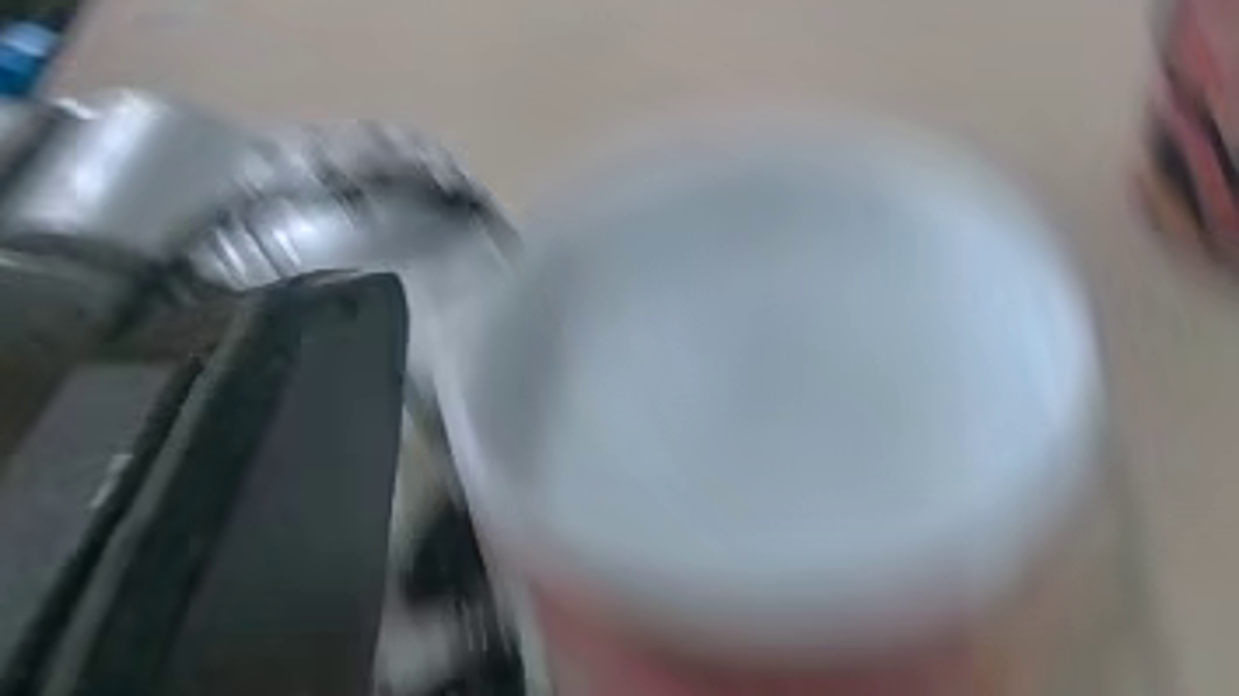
the white lid at pixel (775,386) width, estimated: 0.070 metres
